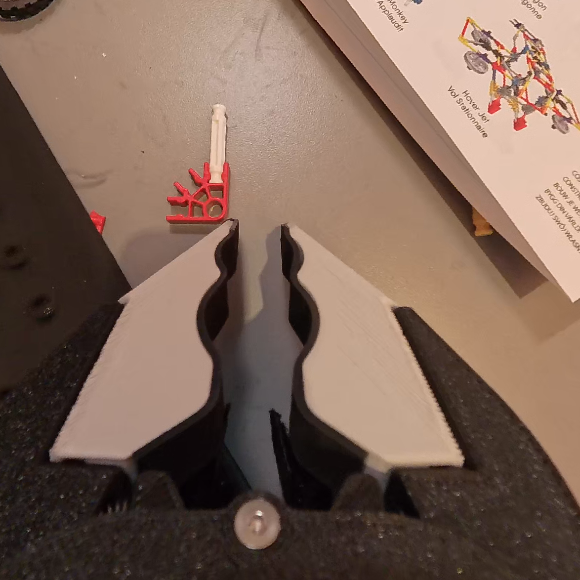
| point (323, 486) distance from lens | 6 in |
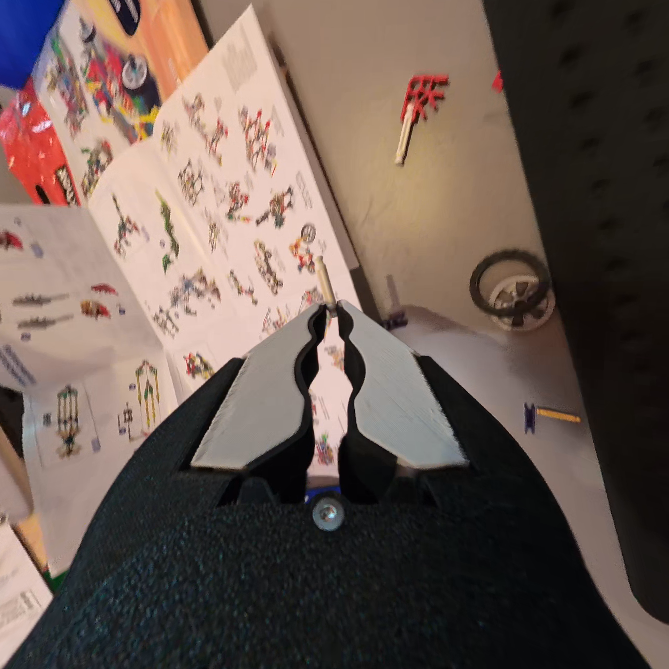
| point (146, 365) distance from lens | 14 in |
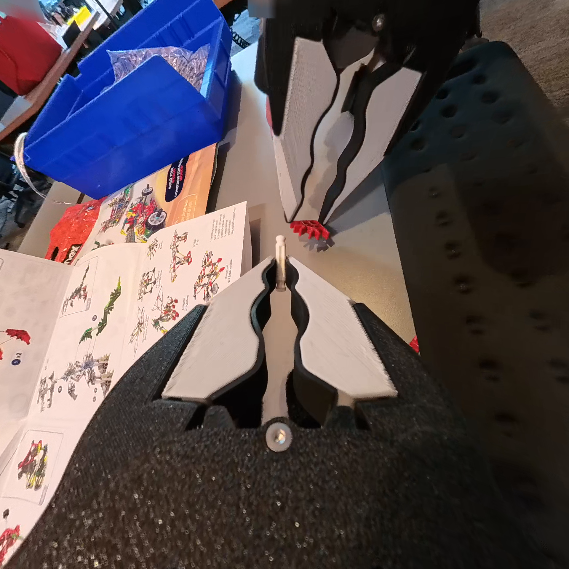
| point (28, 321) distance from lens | 11 in |
